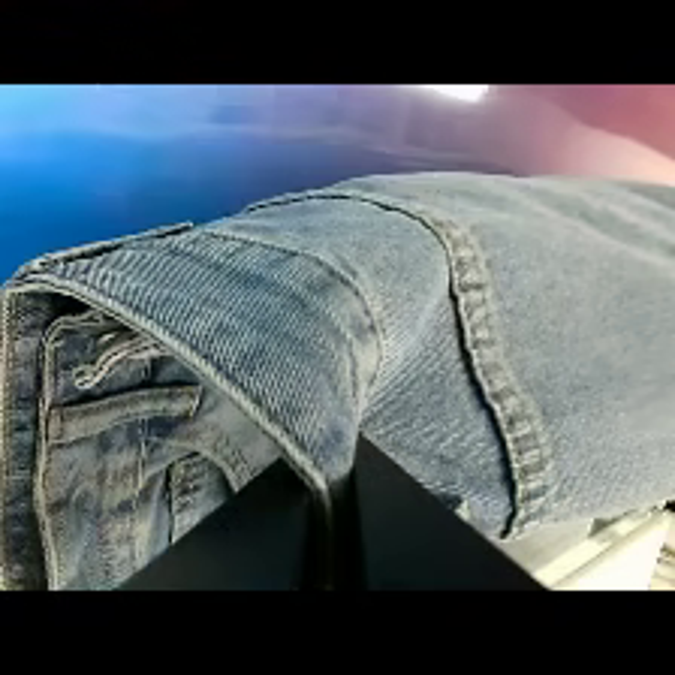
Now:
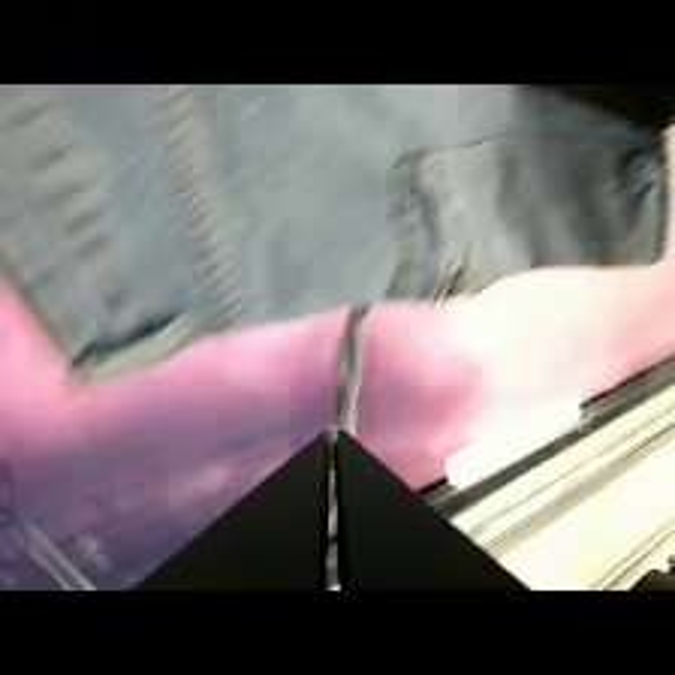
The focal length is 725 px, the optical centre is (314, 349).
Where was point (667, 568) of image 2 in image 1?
out of view
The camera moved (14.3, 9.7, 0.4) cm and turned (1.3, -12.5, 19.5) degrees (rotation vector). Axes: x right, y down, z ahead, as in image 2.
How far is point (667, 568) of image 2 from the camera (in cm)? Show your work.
In image 1: out of view, so can't triangulate
Estimated depth ≈ 60.1 cm
